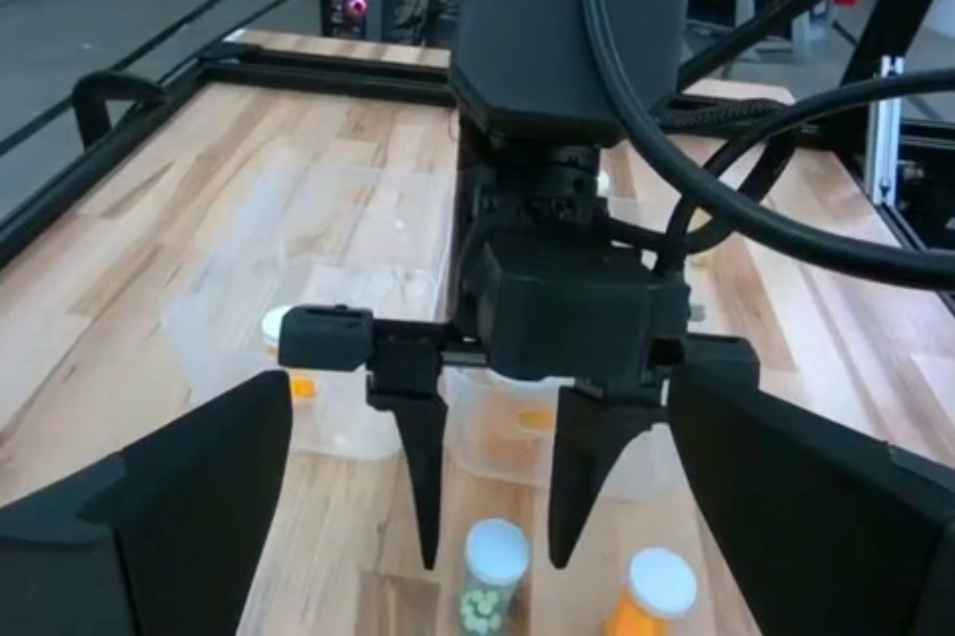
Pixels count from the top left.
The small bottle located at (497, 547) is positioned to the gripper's right.
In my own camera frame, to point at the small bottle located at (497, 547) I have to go down.
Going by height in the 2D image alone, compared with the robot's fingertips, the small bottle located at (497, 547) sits lower.
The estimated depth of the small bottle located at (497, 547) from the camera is 10.5 in.
